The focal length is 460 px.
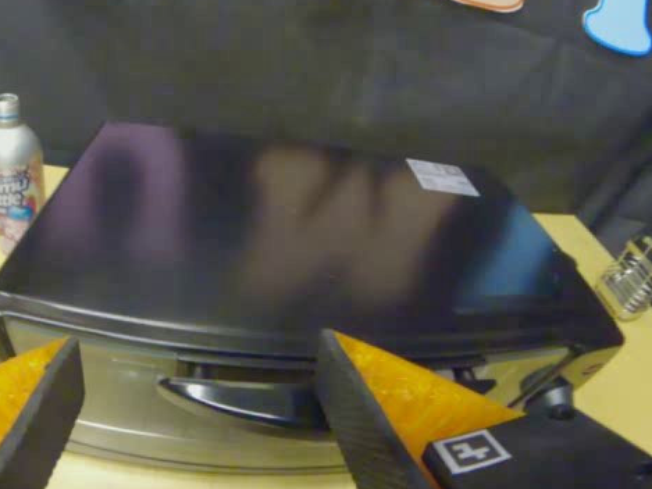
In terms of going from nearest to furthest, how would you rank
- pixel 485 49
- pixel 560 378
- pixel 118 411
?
1. pixel 118 411
2. pixel 560 378
3. pixel 485 49

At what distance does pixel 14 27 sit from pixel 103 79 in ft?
0.536

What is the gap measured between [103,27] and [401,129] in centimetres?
44.6

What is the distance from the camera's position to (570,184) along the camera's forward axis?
2.429ft

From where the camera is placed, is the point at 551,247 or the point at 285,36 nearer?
the point at 551,247

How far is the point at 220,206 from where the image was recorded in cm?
24.4

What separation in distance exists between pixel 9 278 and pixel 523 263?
0.273 meters

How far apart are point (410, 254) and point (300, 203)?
0.239 ft

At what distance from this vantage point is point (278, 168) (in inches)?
11.58

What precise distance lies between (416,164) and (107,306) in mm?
262

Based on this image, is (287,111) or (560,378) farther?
(287,111)

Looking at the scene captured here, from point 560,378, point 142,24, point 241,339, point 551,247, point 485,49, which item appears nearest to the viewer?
point 241,339

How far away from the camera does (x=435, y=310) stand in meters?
0.213

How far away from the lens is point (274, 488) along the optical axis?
11.58 inches

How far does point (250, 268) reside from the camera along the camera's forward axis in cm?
20.9

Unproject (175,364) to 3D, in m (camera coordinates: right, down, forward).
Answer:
(-0.055, 0.056, 0.166)

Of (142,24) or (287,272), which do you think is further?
(142,24)

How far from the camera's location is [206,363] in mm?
167

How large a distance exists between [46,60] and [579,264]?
86.8cm

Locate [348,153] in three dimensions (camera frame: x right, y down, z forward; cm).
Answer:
(1.8, -7.7, 33.9)

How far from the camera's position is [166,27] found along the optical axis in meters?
0.492

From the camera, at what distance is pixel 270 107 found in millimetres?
588

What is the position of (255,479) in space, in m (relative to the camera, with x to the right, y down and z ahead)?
(-0.037, 0.204, 0.296)
